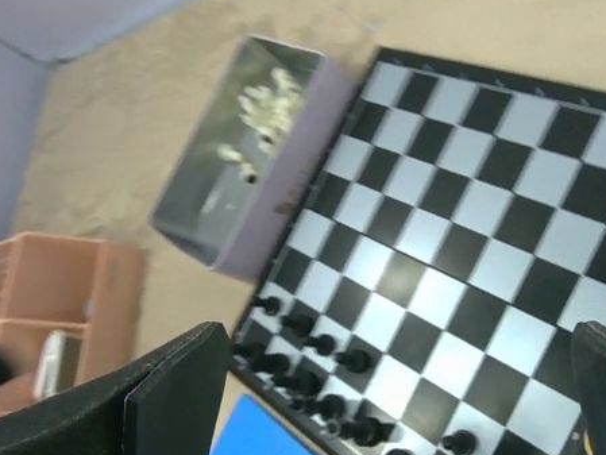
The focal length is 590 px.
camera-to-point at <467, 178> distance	0.376 m
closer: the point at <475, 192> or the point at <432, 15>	the point at <475, 192>
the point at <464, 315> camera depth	0.344 m
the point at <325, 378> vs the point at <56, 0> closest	the point at <325, 378>
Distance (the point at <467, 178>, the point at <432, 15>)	0.164 m
